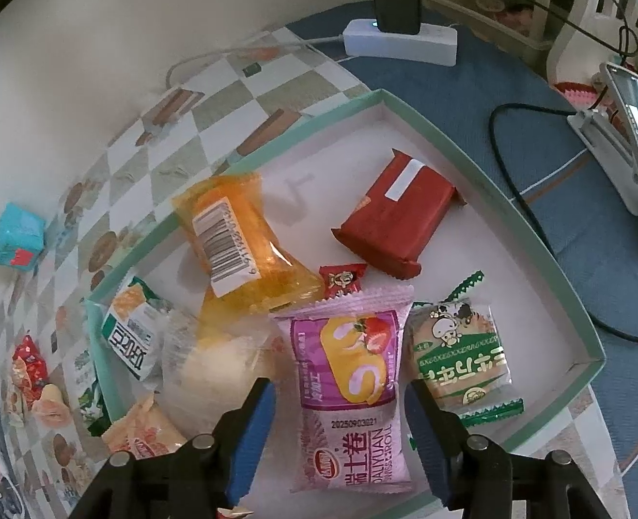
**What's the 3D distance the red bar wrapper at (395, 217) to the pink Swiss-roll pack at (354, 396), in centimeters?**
9.3

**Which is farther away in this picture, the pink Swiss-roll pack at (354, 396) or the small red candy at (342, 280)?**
small red candy

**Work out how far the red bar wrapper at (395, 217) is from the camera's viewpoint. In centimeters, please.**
15.4

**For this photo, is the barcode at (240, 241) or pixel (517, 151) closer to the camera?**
barcode at (240, 241)

